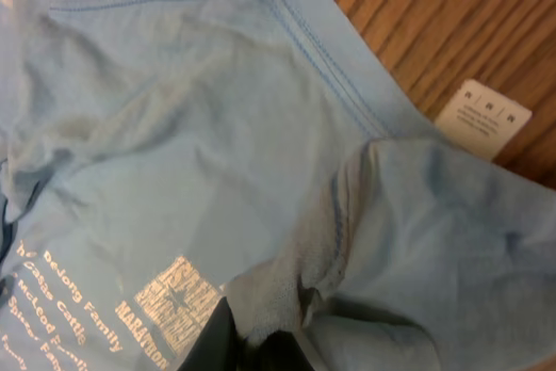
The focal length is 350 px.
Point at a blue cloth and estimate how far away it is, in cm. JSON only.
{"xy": [136, 128], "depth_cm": 19.0}
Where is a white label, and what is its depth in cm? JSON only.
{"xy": [481, 118], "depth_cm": 13.5}
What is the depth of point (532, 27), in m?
0.13
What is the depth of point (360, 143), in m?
0.15
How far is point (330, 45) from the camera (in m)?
0.15
